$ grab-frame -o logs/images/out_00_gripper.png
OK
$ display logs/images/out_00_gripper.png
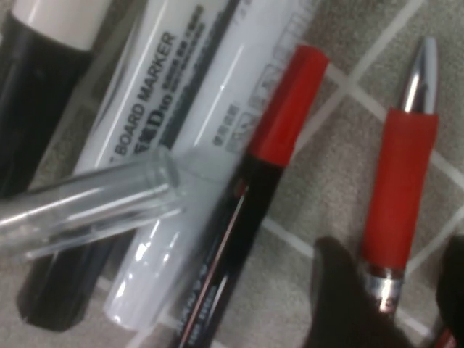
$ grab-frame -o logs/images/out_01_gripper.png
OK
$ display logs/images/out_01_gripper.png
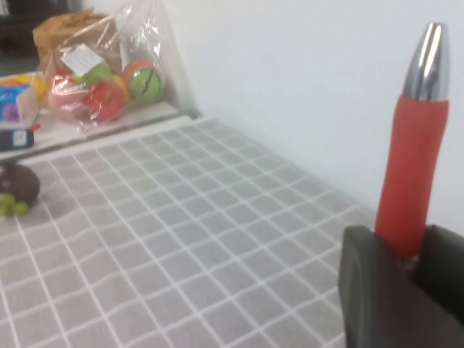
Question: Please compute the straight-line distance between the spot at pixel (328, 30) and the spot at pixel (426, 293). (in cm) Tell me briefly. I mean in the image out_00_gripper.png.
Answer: Estimated: 7.5 cm.

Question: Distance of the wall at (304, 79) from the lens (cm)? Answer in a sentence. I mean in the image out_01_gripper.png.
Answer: It's roughly 55.5 cm from the lens.

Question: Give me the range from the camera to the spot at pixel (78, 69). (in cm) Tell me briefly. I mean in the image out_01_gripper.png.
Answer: 78.1 cm, roughly.

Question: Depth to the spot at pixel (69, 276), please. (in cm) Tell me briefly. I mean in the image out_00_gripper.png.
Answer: Roughly 10.3 cm from the viewpoint.

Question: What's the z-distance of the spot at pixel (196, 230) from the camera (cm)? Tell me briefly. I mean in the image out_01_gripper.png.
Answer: 50.2 cm or so.

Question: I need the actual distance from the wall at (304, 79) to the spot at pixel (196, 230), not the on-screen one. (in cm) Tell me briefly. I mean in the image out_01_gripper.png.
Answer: 23.4 cm or so.

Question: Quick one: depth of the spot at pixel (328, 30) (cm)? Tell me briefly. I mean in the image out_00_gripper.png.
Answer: 10.4 cm or so.

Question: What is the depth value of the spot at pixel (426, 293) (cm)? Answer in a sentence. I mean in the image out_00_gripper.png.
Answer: The depth is 12.0 cm.

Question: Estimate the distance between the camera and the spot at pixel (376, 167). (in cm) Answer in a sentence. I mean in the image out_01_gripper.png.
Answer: It's about 50.0 cm away.

